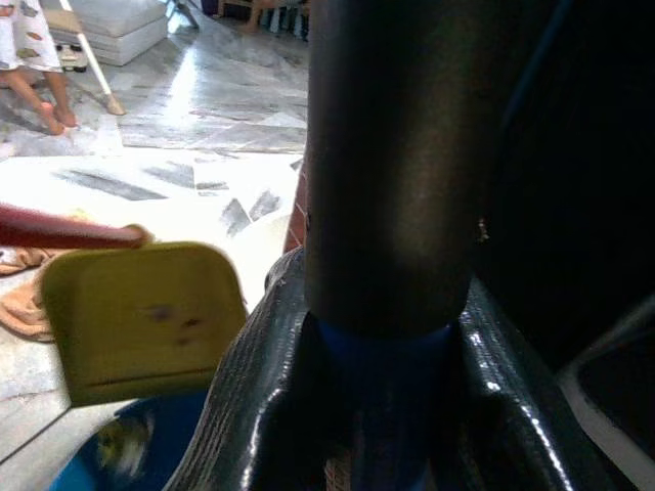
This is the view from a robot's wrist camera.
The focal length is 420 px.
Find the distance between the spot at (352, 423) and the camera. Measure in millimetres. 66
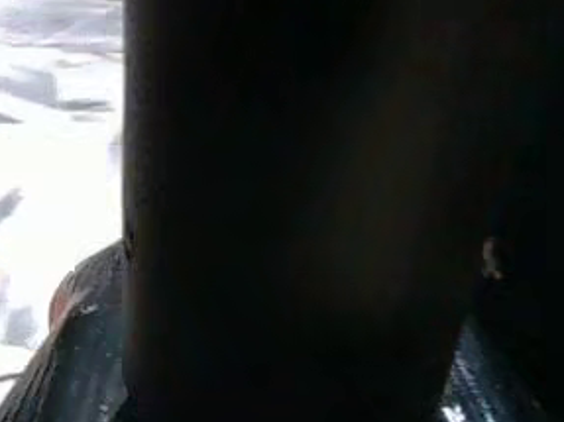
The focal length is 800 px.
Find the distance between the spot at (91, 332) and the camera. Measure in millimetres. 64
